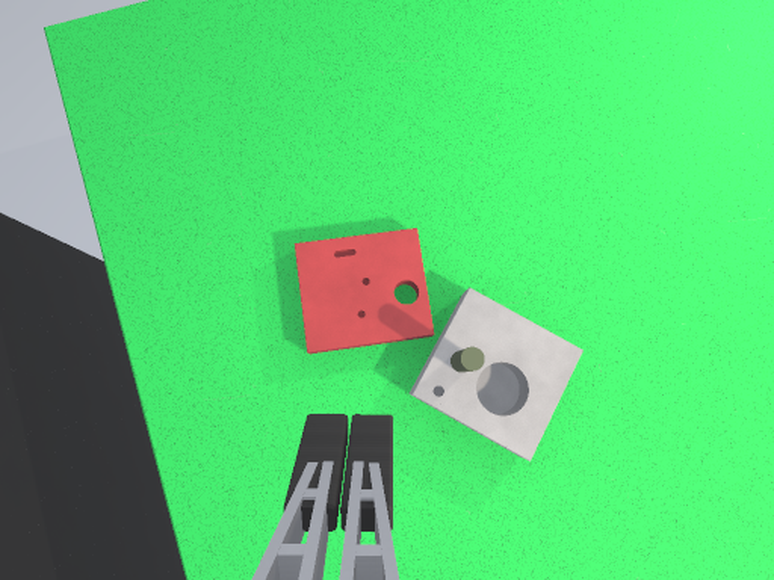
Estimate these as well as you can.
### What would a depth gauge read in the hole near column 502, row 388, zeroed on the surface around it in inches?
0.9

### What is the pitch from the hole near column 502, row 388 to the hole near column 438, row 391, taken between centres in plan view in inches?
1.9

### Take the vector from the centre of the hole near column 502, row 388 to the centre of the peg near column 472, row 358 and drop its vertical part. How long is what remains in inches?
1.4

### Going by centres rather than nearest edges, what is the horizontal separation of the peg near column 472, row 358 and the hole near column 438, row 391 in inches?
1.1

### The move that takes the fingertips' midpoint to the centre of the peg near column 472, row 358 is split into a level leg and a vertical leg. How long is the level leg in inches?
3.2

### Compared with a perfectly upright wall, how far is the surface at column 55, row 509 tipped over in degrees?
0

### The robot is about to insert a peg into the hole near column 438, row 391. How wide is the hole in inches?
0.3

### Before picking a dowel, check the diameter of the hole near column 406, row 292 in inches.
0.8

